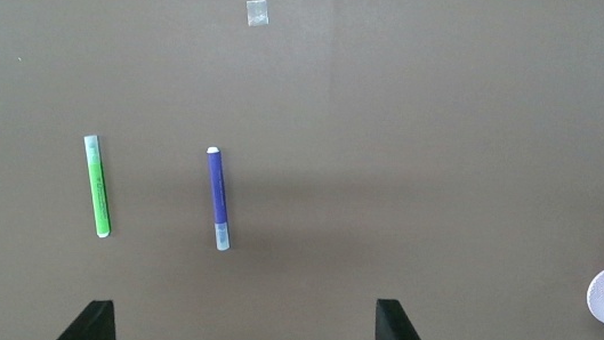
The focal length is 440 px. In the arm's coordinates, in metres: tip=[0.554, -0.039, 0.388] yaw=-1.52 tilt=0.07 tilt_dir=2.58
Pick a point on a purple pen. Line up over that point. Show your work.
Purple pen: pixel (214, 154)
Where the gripper would land: (279, 145)
Error right in the image ≈ -0.082 m
Error up in the image ≈ -0.008 m
Image right, in the arm's axes = (cos(yaw), sin(yaw)) = (cos(-1.52), sin(-1.52)) = (0.051, -0.999)
Image up, in the arm's axes = (-sin(yaw), cos(yaw)) = (0.999, 0.051)
Move = error right × image right + error up × image up = -0.082 × (0.051, -0.999) + (-0.008) × (0.999, 0.051) = (-0.012, 0.082) m
Goal = tip + move = (0.554, -0.039) + (-0.012, 0.082) = (0.542, 0.043) m
Distance to move = √((-0.012)² + 0.082²) = 0.083 m
Lined up before the move (within 0.02 m)? 0.083 ≥ 0.02, so no
